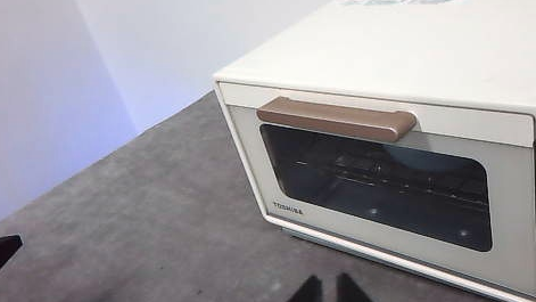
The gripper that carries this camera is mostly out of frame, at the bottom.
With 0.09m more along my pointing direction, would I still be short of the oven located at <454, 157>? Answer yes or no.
yes

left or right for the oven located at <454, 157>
right

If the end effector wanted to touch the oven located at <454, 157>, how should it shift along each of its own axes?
0.089m to the right / 0.052m down / 0.232m forward

